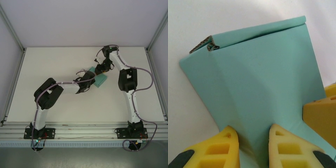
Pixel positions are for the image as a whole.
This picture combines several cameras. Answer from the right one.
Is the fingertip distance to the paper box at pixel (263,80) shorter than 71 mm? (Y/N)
Y

